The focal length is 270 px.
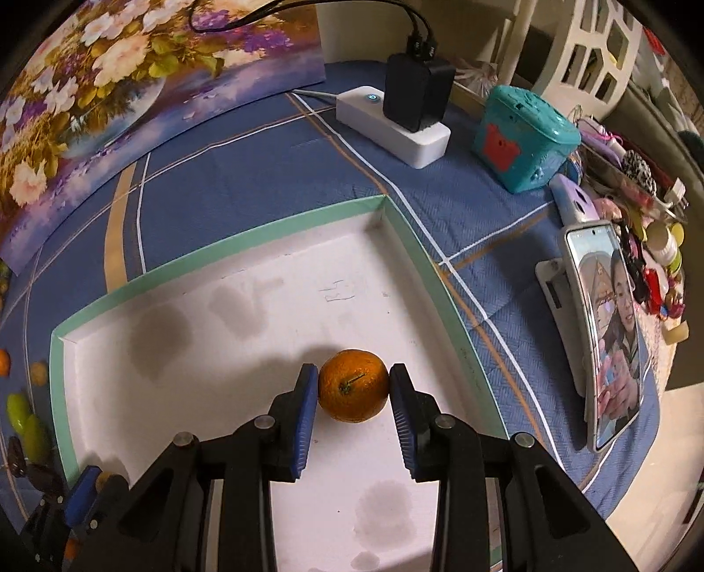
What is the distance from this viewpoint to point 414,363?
0.15 metres

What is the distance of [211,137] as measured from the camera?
0.23 m

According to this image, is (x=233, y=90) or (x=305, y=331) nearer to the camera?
(x=305, y=331)

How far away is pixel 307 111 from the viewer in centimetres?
24.3

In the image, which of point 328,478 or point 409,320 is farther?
point 409,320

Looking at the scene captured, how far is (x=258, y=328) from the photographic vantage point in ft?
0.50

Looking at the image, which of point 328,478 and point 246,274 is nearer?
point 328,478

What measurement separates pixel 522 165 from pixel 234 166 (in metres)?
0.25

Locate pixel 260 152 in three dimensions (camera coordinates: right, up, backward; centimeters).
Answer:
(-8.3, 13.8, -21.2)

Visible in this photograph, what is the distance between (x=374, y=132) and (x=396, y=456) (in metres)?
0.25

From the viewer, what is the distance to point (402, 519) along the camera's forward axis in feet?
0.37

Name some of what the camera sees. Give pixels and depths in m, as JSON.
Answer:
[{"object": "charger", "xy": [415, 92], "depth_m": 0.153}, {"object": "teal box", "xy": [526, 137], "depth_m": 0.152}, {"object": "tray", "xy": [423, 260], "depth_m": 0.145}, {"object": "stand", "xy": [562, 317], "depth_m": 0.158}]

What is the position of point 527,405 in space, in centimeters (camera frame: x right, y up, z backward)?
(11.4, -6.7, -13.7)

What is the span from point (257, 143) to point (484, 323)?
0.827 feet

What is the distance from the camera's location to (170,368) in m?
0.14

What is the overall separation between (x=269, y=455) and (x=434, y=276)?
116 mm

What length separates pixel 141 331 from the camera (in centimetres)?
14.9

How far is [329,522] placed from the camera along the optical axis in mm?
113
